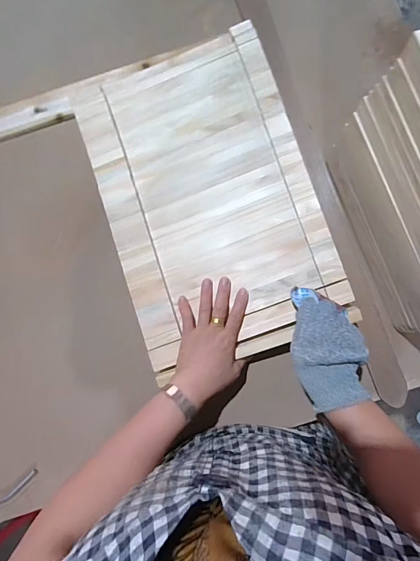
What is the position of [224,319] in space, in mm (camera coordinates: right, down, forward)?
(21, 54, 483)

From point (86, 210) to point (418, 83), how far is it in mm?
475

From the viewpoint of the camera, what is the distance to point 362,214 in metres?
0.495

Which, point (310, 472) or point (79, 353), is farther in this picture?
point (79, 353)

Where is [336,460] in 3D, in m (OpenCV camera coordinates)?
(0.155, 0.219, 0.410)

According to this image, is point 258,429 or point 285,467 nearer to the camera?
point 285,467

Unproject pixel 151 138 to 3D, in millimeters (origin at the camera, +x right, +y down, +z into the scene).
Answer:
(-89, -218, 539)

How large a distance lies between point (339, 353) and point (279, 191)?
0.803 feet

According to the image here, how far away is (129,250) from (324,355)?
31.5 centimetres

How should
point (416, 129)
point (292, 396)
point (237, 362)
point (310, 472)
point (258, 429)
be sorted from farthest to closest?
point (292, 396), point (237, 362), point (258, 429), point (416, 129), point (310, 472)

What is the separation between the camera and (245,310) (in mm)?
491

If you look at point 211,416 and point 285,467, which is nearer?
point 285,467

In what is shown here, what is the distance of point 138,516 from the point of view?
224mm

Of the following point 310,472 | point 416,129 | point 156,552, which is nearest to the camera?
point 156,552

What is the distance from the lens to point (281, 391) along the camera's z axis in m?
0.543

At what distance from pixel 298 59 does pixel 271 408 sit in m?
0.581

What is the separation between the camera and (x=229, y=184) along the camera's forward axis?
0.521 m

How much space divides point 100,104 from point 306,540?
0.593 meters

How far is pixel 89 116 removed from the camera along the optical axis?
1.794 feet

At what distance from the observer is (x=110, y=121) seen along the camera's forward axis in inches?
21.44

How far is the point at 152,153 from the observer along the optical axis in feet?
1.760

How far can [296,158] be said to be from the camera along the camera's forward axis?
1.604ft

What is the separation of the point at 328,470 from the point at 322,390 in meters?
0.087
